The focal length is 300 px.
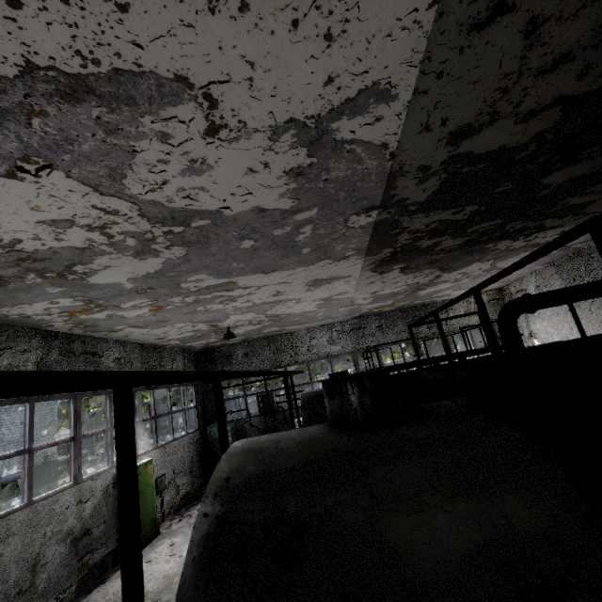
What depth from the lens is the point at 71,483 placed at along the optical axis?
8.24m

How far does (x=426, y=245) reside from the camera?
25.8 ft

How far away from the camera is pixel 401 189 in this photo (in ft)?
16.4

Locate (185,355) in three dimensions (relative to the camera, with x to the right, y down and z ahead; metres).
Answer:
(-6.27, 2.94, 16.38)

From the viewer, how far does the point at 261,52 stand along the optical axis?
2512 millimetres

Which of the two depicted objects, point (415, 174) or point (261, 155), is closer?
point (261, 155)

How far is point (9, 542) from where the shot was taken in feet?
21.3

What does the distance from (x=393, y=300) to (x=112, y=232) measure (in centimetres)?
1242

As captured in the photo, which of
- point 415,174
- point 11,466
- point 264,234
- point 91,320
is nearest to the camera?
point 415,174

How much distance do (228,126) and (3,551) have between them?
31.3ft

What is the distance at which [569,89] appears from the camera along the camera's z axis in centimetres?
360

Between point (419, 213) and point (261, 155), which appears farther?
point (419, 213)

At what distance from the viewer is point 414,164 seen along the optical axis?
441cm

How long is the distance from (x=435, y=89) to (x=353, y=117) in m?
0.89

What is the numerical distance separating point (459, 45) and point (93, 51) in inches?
123

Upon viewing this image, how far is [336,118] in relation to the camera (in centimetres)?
332

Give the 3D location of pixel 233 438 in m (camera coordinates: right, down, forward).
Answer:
(-3.57, 7.32, 15.98)

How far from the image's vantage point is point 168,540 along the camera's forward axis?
32.4 ft

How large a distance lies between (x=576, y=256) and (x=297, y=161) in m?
13.7

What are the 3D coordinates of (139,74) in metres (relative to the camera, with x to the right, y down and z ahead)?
(-1.34, -1.88, 2.50)

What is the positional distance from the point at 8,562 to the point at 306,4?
1080cm

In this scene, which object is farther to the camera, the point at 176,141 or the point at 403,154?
the point at 403,154

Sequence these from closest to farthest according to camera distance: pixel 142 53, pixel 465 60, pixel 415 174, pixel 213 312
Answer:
1. pixel 142 53
2. pixel 465 60
3. pixel 415 174
4. pixel 213 312
